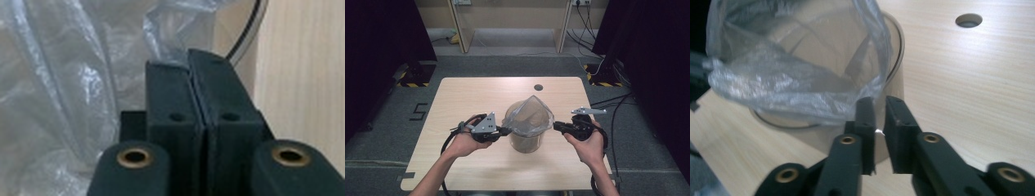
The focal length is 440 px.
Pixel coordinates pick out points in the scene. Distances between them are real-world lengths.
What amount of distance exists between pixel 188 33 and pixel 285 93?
19.4 centimetres

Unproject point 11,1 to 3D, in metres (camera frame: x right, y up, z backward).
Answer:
(-0.048, 0.029, -0.127)

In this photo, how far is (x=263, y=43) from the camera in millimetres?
339

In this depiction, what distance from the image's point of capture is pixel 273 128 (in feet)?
0.975

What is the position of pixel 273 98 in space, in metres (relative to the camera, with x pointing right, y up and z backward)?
(0.070, 0.001, -0.310)

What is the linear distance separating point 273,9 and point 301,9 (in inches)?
0.87

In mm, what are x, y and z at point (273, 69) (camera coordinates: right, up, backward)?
(73, 21, -324)

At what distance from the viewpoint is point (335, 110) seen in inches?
11.70

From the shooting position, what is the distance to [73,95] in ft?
0.434

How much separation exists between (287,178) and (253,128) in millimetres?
15

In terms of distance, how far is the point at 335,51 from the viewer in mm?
325

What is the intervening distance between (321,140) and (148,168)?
0.783 feet

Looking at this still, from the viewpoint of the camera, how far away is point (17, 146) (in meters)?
0.146

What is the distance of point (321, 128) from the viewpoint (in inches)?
11.49

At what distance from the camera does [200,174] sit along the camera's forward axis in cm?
8.7

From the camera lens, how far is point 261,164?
0.237 ft
